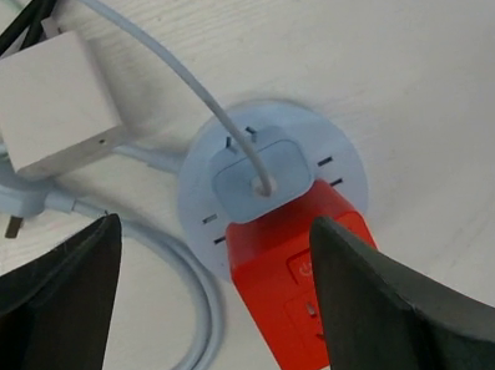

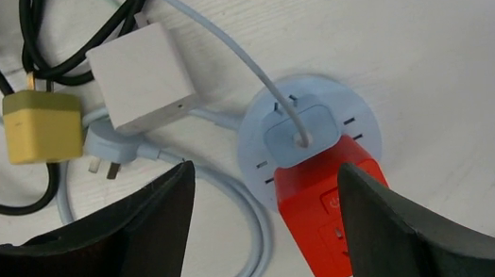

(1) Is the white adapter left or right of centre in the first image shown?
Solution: Left.
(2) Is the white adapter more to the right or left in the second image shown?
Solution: Left.
